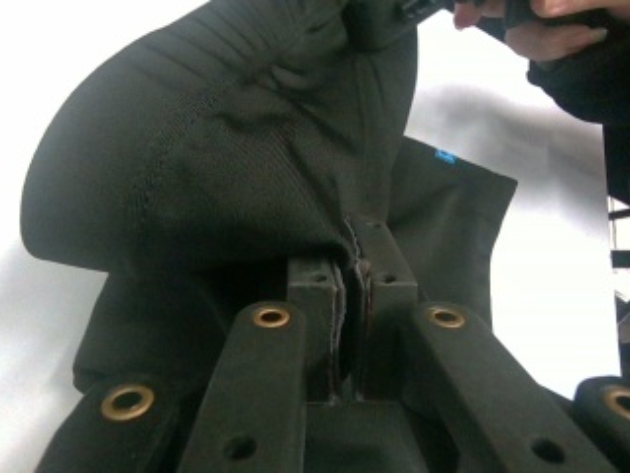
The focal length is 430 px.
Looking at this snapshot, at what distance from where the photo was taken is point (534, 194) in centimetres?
28.8

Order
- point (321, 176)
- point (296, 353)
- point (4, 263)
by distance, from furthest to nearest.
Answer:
1. point (4, 263)
2. point (321, 176)
3. point (296, 353)

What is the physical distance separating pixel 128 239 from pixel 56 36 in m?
0.18

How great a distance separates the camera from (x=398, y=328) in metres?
0.08

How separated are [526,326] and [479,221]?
0.198 feet

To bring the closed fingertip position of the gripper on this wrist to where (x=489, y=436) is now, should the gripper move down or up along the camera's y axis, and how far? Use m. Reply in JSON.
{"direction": "down", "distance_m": 0.021}

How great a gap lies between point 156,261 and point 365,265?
0.158 feet

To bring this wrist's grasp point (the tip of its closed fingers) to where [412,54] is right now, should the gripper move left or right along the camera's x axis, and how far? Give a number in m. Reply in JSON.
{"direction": "right", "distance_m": 0.038}

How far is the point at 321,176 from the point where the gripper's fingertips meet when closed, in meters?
0.02

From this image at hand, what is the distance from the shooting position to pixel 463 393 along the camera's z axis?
58mm

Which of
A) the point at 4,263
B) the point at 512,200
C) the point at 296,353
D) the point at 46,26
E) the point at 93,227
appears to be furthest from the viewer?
the point at 512,200

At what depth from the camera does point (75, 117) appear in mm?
91

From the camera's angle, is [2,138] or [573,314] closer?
[2,138]

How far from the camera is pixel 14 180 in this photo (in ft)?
0.53

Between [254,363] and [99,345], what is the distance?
0.09m

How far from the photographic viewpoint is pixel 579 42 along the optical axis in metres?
0.23

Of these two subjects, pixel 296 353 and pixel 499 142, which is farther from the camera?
pixel 499 142

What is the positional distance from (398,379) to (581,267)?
9.20 inches

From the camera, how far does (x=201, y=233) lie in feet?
0.31

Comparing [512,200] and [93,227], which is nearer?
[93,227]

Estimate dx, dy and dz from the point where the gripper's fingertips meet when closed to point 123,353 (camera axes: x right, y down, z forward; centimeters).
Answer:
(-6.5, 3.5, 2.1)

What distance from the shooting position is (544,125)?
345 millimetres

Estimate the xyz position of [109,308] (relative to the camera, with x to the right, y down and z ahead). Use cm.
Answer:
(-7.0, 2.4, 14.2)

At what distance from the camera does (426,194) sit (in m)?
0.24

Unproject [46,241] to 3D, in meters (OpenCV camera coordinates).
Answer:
(-0.062, 0.001, 0.095)

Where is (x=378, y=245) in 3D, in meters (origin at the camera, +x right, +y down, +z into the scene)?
(0.014, 0.002, 0.098)

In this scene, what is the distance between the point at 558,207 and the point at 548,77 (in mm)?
84
